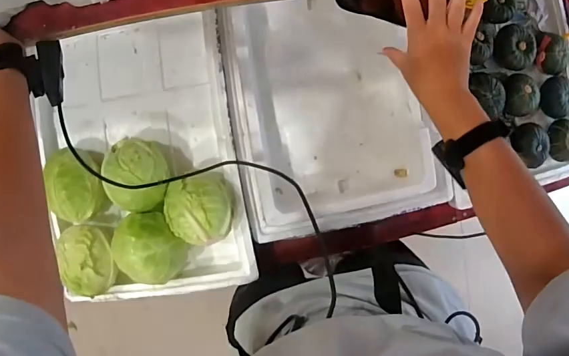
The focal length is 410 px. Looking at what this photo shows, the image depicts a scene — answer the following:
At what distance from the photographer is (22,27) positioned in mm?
389

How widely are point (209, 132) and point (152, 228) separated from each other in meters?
0.233

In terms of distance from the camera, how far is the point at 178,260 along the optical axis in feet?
2.512

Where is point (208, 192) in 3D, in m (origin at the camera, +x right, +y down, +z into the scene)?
(-0.136, 0.027, 0.727)

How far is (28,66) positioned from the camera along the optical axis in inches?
14.27

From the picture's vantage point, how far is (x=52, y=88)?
38.1 centimetres

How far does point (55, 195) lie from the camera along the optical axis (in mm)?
693

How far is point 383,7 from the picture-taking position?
1.394ft

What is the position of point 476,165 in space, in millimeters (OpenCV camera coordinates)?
(203, -10, 405)

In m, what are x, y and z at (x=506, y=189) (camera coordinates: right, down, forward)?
(0.224, 0.018, 0.376)

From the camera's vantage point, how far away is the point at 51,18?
1.279ft

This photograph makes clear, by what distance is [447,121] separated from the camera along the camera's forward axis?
43.1cm

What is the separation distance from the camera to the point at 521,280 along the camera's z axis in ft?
1.180
